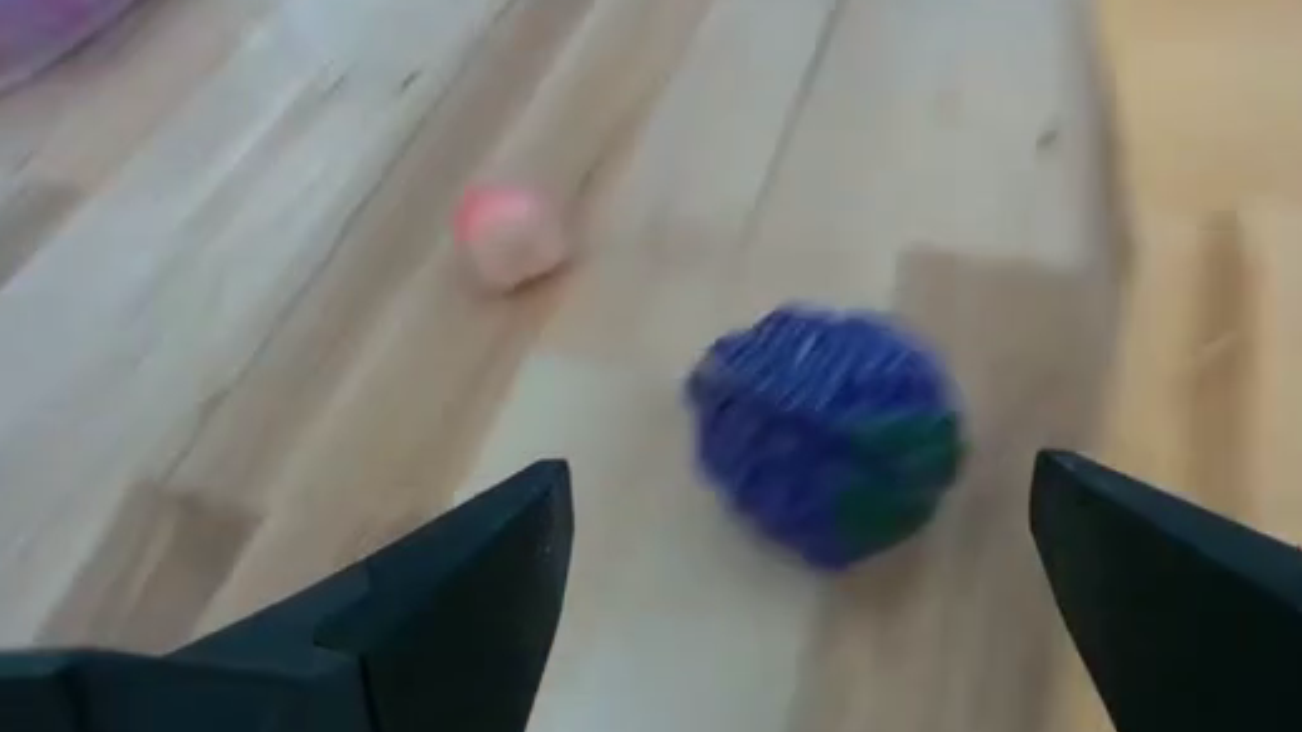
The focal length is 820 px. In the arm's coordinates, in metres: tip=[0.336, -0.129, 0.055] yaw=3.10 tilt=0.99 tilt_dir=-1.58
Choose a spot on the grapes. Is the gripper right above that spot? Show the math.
Grapes: pixel (826, 434)
Going straight down, the gripper lands at: (794, 644)
Offset right in the image ≈ 0.006 m
Offset up in the image ≈ 0.020 m
Image right, in the arm's axes = (cos(yaw), sin(yaw)) = (cos(3.10), sin(3.10)) = (-0.999, 0.042)
Image up, in the arm's axes = (-sin(yaw), cos(yaw)) = (-0.042, -0.999)
Move = offset right · image right + offset up · image up = 0.006 · (-0.999, 0.042) + 0.020 · (-0.042, -0.999) = (-0.007, -0.020) m
Target = tip + move = (0.336, -0.129) + (-0.007, -0.020) = (0.329, -0.149) m
Length of the move = √((-0.007)² + (-0.020)²) = 0.021 m
Lined up (within 0.02 m)? 0.021 ≥ 0.02, so no
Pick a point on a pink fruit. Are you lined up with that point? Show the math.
Pink fruit: pixel (510, 229)
Going straight down, the gripper lands at: (794, 644)
Offset right in the image ≈ -0.068 m
Offset up in the image ≈ 0.100 m
Image right, in the arm's axes = (cos(yaw), sin(yaw)) = (cos(3.10), sin(3.10)) = (-0.999, 0.042)
Image up, in the arm's axes = (-sin(yaw), cos(yaw)) = (-0.042, -0.999)
Move = offset right · image right + offset up · image up = -0.068 · (-0.999, 0.042) + 0.100 · (-0.042, -0.999) = (0.064, -0.103) m
Target = tip + move = (0.336, -0.129) + (0.064, -0.103) = (0.400, -0.232) m
Length of the move = √(0.064² + (-0.103)²) = 0.121 m
Lined up (within 0.02 m)? 0.121 ≥ 0.02, so no
